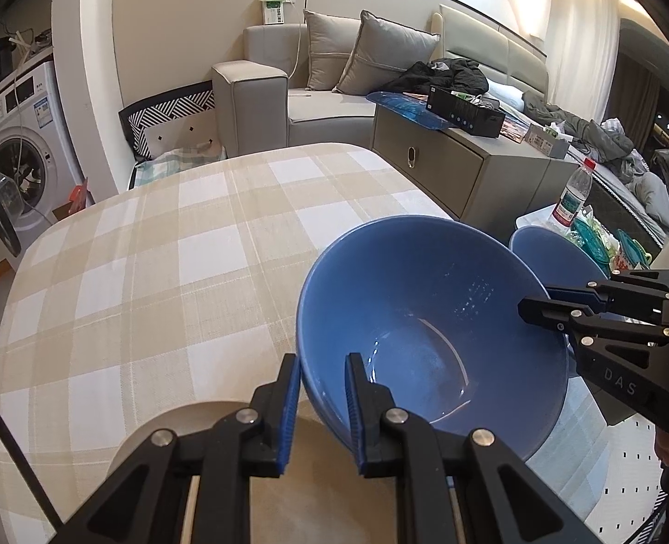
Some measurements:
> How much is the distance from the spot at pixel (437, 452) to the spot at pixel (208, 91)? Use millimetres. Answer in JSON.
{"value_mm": 1698}
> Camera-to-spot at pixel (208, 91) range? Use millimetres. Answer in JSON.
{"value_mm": 1202}
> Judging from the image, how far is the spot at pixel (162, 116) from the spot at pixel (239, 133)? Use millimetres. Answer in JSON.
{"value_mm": 822}
